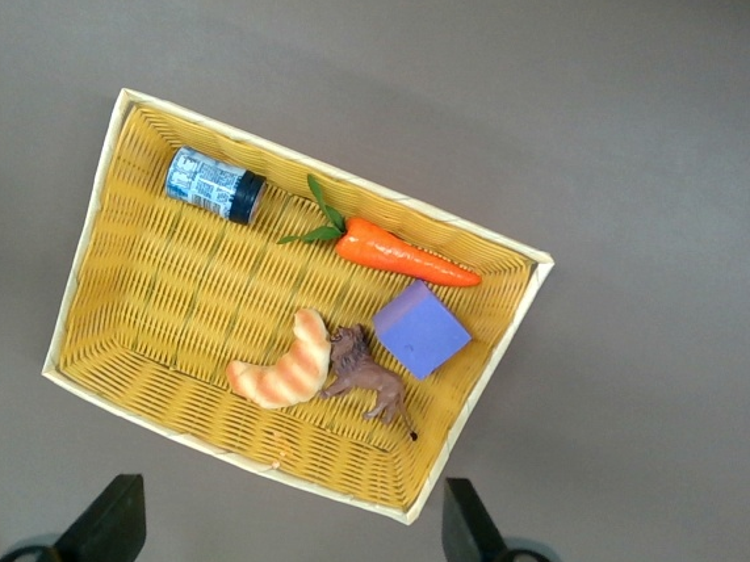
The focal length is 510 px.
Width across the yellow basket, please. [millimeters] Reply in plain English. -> 380 millimeters wide.
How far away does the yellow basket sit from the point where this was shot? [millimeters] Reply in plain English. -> I'd say 515 millimeters.
